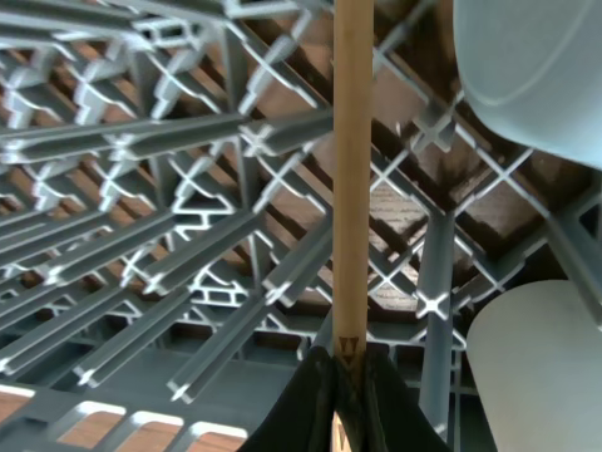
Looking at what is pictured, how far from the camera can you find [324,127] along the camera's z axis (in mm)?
152

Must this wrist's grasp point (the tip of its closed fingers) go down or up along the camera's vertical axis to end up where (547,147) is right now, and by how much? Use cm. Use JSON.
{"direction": "up", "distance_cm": 5.4}

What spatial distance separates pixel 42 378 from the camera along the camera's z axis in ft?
0.961

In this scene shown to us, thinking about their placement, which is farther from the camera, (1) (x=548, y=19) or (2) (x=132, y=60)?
(2) (x=132, y=60)

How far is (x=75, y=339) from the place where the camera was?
0.323 m

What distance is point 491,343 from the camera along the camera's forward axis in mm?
175

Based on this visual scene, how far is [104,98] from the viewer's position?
231 mm

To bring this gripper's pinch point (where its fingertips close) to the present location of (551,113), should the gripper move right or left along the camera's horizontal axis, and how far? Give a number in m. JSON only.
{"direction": "right", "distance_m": 0.046}

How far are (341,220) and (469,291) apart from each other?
0.143 metres

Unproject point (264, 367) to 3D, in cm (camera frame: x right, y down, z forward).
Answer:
(-2.3, 9.0, 26.3)

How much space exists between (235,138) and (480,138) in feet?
0.396

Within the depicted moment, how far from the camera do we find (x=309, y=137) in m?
0.144

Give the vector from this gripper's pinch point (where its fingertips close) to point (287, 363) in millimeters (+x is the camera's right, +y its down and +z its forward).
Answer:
(-16, 54, 166)

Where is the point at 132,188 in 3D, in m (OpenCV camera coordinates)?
(-0.098, -0.022, 0.249)

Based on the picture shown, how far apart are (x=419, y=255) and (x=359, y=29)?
15.0cm

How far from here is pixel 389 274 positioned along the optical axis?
0.203m

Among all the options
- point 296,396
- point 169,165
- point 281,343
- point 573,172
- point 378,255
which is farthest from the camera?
point 281,343

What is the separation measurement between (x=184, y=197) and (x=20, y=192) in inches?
5.27

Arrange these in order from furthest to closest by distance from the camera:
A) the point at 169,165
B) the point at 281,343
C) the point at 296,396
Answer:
the point at 281,343
the point at 169,165
the point at 296,396

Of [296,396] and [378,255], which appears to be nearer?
[296,396]

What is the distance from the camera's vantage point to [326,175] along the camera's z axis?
0.213 metres

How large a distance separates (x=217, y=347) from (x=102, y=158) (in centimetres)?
13.3

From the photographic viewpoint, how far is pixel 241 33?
0.198 m

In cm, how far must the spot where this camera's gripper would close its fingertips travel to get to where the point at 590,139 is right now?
7.8

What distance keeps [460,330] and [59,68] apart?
27.3cm

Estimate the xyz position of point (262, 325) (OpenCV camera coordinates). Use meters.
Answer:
(-0.023, 0.061, 0.252)

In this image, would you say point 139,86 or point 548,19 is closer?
point 548,19
